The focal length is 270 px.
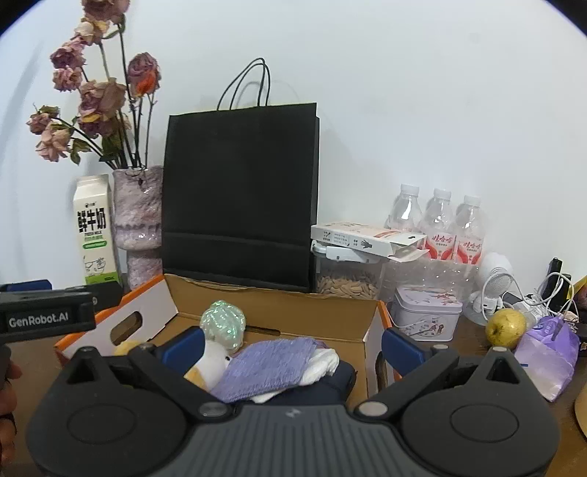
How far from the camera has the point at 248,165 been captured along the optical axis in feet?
1.211

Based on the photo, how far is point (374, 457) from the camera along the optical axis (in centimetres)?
4.0

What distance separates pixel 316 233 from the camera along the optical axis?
1.347 ft

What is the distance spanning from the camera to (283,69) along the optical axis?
16.20 inches

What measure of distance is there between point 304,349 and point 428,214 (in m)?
0.344

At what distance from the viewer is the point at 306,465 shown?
0.039m

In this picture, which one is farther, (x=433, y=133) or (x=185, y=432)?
(x=433, y=133)

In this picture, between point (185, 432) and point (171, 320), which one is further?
point (171, 320)

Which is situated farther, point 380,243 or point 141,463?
point 380,243

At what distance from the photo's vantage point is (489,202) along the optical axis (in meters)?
0.420

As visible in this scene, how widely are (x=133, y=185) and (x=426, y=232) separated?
50.9cm

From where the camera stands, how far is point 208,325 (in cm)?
31.9

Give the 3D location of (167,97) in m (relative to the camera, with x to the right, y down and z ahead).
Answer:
(-0.270, -0.356, 0.454)

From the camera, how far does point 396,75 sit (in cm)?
38.1

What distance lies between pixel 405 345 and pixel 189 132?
1.379ft

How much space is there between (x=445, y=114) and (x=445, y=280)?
30.5cm

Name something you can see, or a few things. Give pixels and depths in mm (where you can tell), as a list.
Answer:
- purple knitted cloth (269, 363)
- yellow apple (505, 327): 313 mm
- cardboard box (279, 321): 384 mm
- purple pouch (546, 358)

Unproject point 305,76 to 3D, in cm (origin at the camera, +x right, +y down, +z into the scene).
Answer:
(2.0, -34.2, 41.0)
